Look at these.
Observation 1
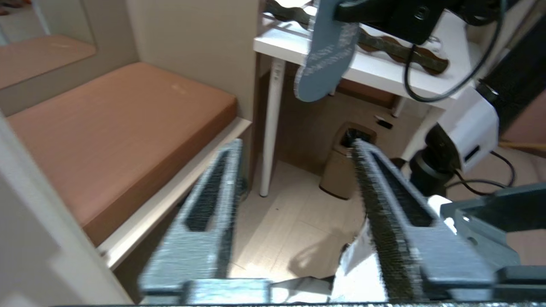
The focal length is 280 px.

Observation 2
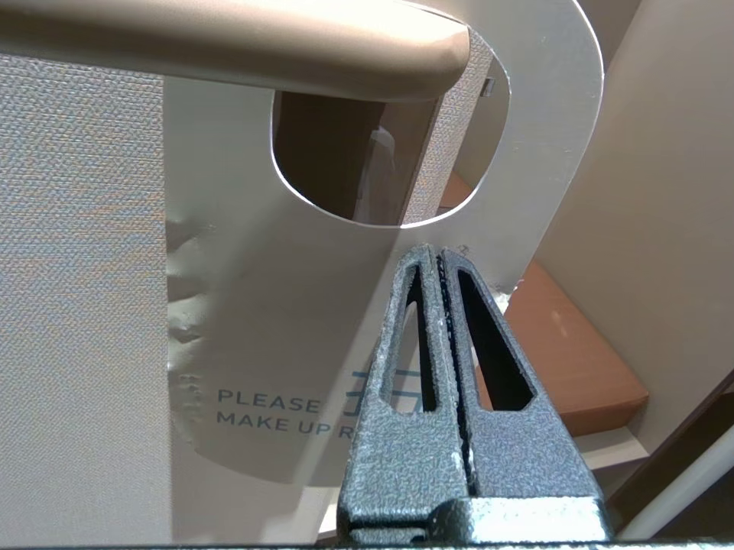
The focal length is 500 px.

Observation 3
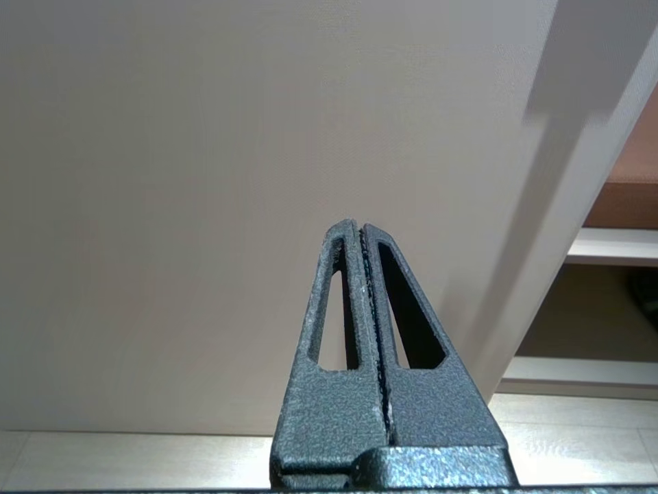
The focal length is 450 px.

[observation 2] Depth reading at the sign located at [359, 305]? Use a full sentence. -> The distance between the camera and the sign located at [359, 305] comes out to 0.135 metres.
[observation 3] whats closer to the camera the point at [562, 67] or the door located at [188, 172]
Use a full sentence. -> Between the point at [562, 67] and the door located at [188, 172], the one more in the foreground is the point at [562, 67].
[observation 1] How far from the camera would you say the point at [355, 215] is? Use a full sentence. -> The point at [355, 215] sits 1.307 metres from the camera.
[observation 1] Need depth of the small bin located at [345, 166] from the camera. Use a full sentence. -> Relative to the camera, the small bin located at [345, 166] sits at a depth of 1.220 metres.
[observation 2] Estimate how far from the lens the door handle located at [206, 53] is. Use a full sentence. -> The range from the camera to the door handle located at [206, 53] is 0.081 metres.
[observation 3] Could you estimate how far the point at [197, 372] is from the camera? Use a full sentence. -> The distance between the camera and the point at [197, 372] comes out to 0.725 metres.
